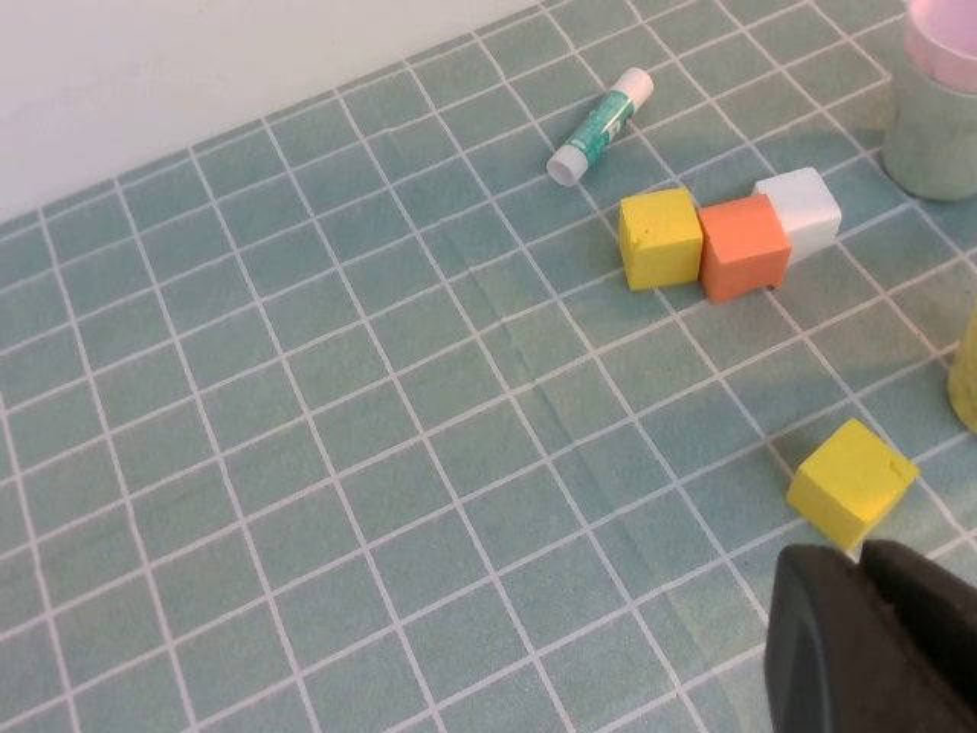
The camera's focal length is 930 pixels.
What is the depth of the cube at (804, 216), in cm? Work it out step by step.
Actual size: about 4.2 cm
Opposite edges: (783, 174), (820, 248)
Size in the image = sqrt((820 - 783)^2 + (248 - 174)^2) = 83 px
Depth = focal length * actual size / size in the image = 930 * 4.2 / 83 = 47.1 cm
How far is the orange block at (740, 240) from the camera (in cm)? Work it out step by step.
Actual size: about 4.4 cm
Opposite edges: (731, 203), (752, 288)
Size in the image = sqrt((752 - 731)^2 + (288 - 203)^2) = 88 px
Depth = focal length * actual size / size in the image = 930 * 4.4 / 88 = 46.5 cm
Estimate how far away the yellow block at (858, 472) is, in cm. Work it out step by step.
Actual size: about 4.6 cm
Opposite edges: (813, 525), (884, 442)
Size in the image = sqrt((884 - 813)^2 + (525 - 442)^2) = 109 px
Depth = focal length * actual size / size in the image = 930 * 4.6 / 109 = 39.2 cm
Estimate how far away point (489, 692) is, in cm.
38.9
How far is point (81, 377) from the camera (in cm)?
48.7
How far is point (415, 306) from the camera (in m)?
0.49
